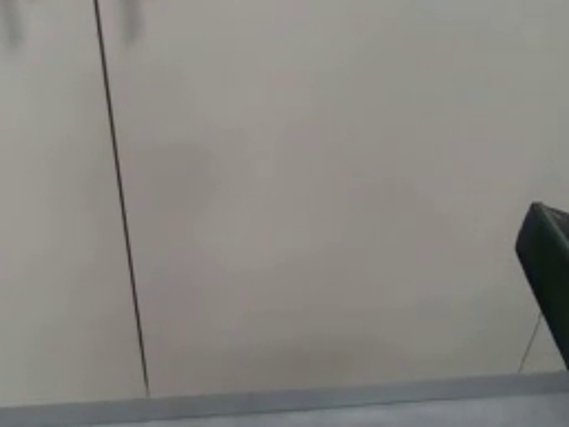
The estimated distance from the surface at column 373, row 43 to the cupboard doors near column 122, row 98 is 18.8cm.
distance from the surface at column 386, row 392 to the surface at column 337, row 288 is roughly 23.9cm
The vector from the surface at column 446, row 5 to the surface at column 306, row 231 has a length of 22.1cm.
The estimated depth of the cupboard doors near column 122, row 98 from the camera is 54.2cm.
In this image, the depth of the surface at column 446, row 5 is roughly 53.7cm.
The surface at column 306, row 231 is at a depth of 65.5cm.
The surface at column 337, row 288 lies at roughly 71.1cm from the camera.
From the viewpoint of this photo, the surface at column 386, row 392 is 88.7cm away.
